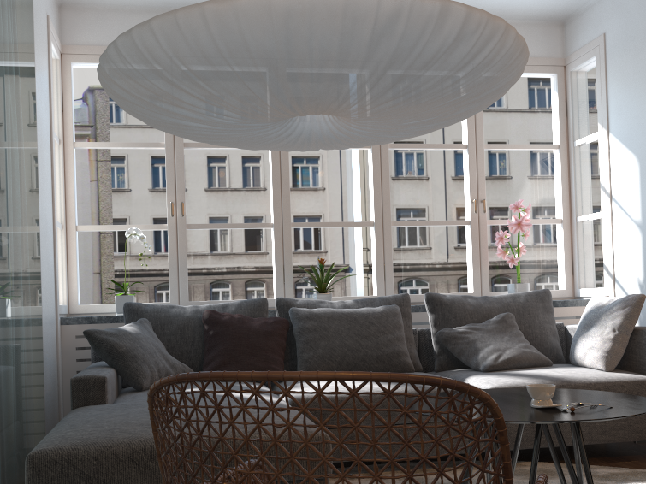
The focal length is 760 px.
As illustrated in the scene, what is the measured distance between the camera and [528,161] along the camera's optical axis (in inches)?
2109

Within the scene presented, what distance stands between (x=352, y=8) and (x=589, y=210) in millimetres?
30011

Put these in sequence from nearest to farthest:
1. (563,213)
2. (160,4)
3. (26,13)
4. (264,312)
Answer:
(26,13) < (264,312) < (160,4) < (563,213)

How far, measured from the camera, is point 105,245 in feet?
197

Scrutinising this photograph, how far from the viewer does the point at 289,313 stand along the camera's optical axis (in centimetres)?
431

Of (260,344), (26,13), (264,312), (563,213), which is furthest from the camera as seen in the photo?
(563,213)

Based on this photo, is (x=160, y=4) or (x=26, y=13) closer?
(x=26, y=13)

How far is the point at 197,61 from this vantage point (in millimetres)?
2169

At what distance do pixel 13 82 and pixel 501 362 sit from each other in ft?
9.10

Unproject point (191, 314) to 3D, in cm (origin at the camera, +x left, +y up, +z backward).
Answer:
(74, -41, -424)

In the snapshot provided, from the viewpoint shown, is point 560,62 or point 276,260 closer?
point 276,260

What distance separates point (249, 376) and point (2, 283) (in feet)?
6.65

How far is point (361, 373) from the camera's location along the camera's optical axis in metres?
1.18

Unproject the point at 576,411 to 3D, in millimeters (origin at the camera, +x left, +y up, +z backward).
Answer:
(-775, -520, -2304)

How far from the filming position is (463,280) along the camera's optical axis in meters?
53.9

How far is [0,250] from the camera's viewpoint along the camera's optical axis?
2.90 metres

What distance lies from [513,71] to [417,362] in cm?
224

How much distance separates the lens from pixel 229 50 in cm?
211

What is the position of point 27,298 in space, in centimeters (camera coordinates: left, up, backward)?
(135, -26, -341)

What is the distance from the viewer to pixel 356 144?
9.76ft

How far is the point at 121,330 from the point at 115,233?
59272mm

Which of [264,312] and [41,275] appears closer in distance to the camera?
[41,275]

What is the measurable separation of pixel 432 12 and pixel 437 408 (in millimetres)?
1266
